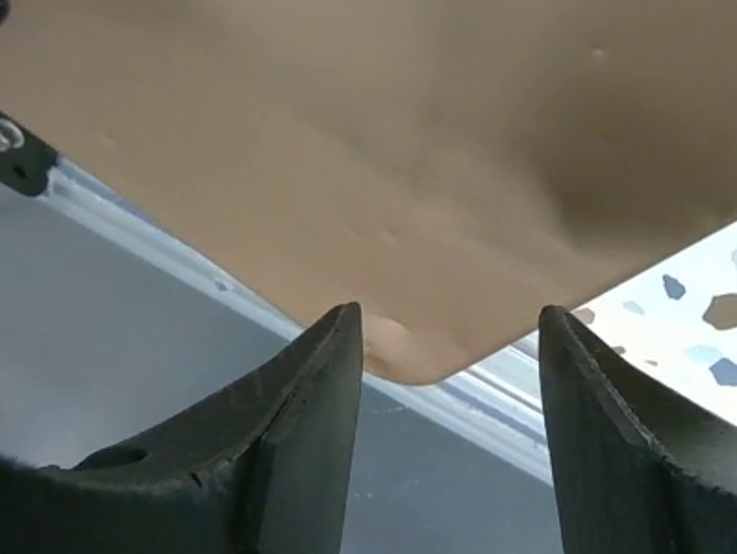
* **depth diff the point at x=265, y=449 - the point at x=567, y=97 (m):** -0.05
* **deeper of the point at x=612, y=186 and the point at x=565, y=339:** point at x=612, y=186
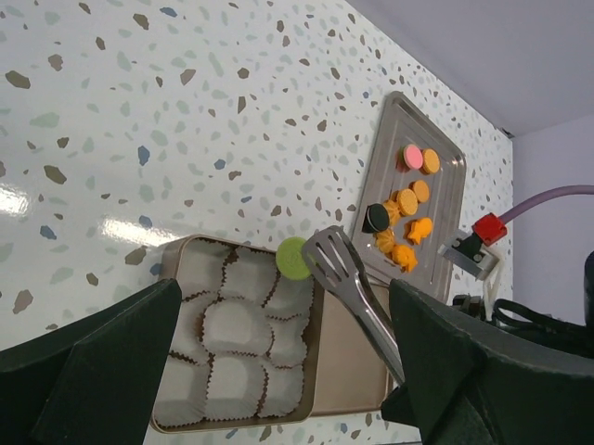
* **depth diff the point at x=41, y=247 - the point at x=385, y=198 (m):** -0.29
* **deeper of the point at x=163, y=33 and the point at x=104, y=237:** point at x=163, y=33
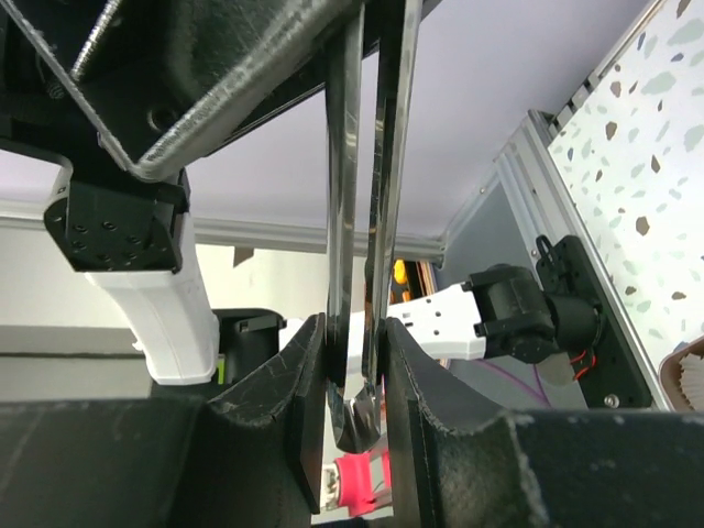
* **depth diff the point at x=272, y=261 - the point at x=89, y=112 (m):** 2.60
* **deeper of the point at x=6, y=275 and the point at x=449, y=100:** point at x=6, y=275
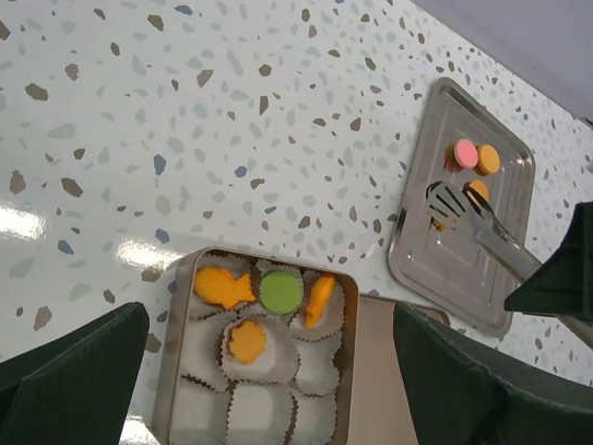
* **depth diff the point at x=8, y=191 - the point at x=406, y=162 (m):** -0.25
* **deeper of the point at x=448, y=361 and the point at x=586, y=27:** point at x=586, y=27
